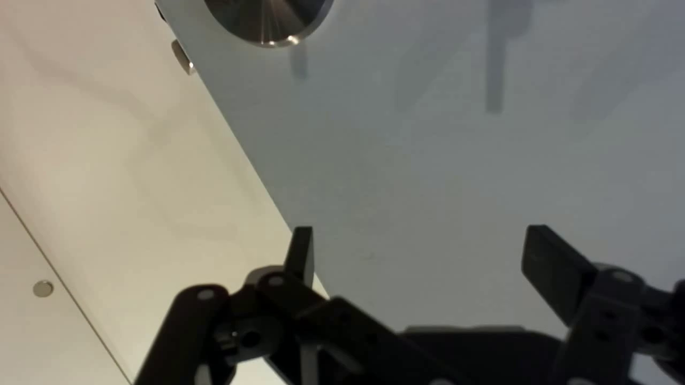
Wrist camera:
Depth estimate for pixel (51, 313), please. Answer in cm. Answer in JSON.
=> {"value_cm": 141.0}
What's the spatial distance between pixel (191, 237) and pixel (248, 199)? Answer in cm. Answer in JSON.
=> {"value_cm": 25.0}
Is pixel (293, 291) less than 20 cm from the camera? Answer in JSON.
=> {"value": true}
